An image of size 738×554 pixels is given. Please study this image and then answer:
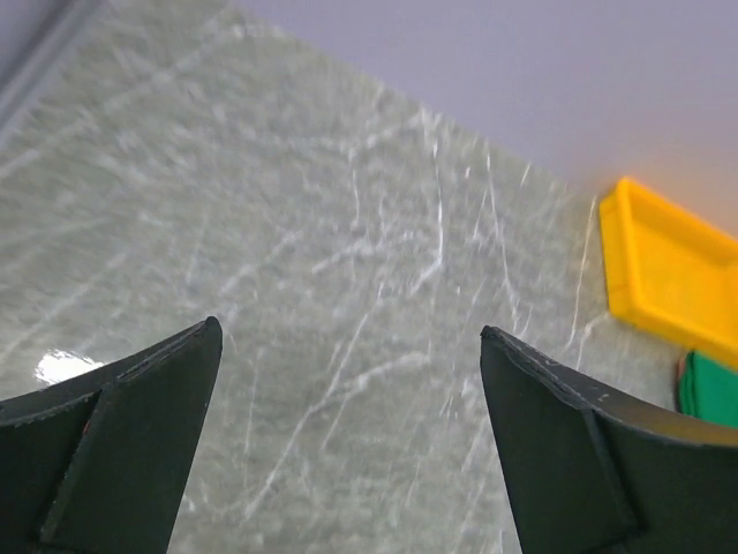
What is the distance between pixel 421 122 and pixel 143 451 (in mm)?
648

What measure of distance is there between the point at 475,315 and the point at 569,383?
1.622ft

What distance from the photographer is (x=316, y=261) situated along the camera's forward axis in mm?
508

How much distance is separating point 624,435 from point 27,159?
1.685 feet

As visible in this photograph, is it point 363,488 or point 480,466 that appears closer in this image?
point 363,488

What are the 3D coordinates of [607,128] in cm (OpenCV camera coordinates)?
(36.2, -22.8, 67.6)

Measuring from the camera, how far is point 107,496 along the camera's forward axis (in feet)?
0.285

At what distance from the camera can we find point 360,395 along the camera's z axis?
1.545 ft

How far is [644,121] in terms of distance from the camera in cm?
65.5

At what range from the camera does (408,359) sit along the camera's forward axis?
1.680 ft

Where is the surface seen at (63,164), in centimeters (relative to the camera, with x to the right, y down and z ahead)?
(-29.0, -11.0, 42.7)

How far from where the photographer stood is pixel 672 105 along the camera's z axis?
24.61 inches

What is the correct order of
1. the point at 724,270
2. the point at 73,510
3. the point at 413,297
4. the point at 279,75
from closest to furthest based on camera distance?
the point at 73,510, the point at 413,297, the point at 279,75, the point at 724,270

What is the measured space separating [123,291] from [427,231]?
36.3cm

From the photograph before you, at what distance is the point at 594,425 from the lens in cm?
7.5

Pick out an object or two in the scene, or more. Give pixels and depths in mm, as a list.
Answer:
- tray [670,278]: 811 mm

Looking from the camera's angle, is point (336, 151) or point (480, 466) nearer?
point (480, 466)

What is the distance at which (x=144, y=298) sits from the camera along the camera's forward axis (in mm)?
415
